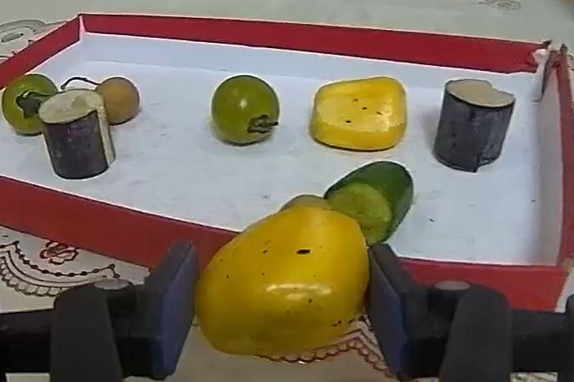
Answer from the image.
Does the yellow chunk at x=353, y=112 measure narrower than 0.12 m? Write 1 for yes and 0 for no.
1
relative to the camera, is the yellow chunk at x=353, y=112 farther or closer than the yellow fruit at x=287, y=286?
farther
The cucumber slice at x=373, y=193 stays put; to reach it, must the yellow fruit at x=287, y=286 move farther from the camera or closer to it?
farther
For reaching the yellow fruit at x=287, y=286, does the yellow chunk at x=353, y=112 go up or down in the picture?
down
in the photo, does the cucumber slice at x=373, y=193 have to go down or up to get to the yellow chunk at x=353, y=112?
up
